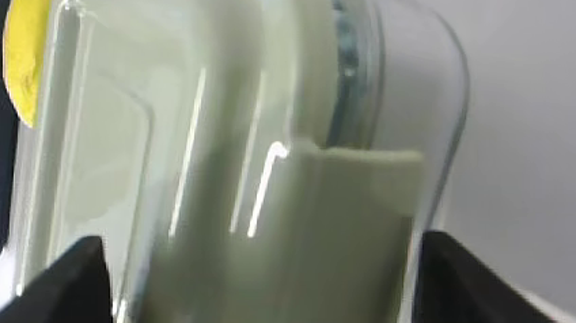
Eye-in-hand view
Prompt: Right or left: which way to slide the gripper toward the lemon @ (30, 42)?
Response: Left.

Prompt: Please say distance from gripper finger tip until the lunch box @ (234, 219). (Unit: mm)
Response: 20 mm.

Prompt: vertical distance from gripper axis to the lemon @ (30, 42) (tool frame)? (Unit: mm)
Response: Up 8 mm.

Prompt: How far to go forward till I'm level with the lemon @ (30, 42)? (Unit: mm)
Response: 129 mm.

